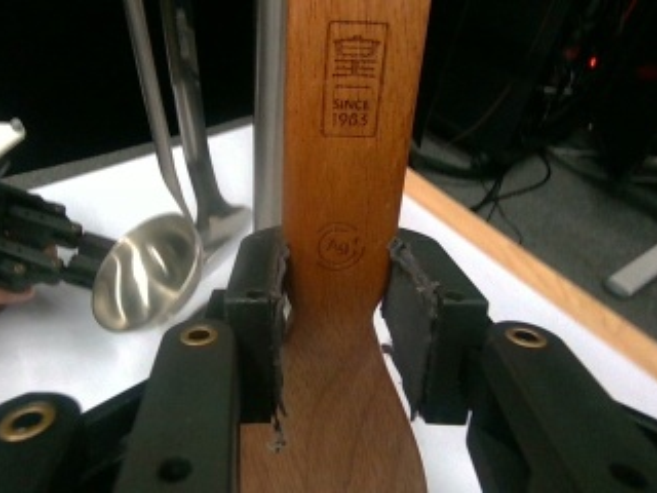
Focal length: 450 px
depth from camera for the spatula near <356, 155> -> 0.09 metres
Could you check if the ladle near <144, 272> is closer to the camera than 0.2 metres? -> No
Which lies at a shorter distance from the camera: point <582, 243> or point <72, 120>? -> Point <72, 120>
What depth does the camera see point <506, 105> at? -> 1.51 metres
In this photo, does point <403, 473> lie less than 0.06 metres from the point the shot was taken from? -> No
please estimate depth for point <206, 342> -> 0.07 metres
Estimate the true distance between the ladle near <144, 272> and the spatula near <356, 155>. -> 0.25 metres
